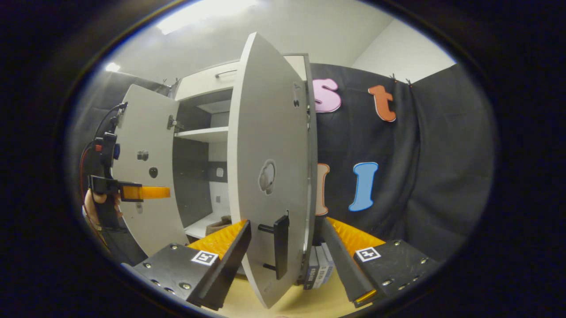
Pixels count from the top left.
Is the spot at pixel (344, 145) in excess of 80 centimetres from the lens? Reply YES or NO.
NO
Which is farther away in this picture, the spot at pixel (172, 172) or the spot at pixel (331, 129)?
the spot at pixel (331, 129)
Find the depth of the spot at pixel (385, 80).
57.8 centimetres
